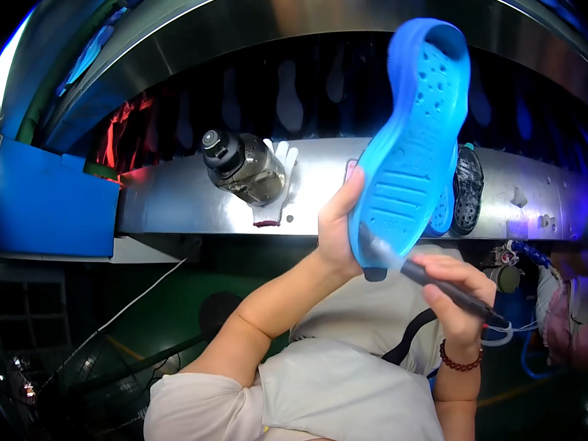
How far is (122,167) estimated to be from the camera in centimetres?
81.3

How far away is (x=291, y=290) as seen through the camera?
0.833 feet

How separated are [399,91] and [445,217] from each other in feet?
1.18

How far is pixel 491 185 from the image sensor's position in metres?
0.44

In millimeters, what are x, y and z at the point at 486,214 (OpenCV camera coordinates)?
(450, -23, 404)

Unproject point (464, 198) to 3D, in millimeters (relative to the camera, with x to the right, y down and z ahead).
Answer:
(375, -54, 407)

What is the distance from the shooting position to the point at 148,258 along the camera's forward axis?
844 mm

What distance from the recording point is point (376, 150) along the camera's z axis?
177 millimetres

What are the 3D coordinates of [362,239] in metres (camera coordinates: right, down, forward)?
(0.060, 0.016, 0.194)

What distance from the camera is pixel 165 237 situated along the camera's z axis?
0.95m

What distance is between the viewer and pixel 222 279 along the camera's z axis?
1570mm

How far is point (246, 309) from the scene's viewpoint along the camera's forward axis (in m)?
0.30

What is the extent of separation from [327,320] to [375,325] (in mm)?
83

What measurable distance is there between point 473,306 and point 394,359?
0.21m

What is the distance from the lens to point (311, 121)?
1.967 ft

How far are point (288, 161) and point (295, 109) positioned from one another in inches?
6.59
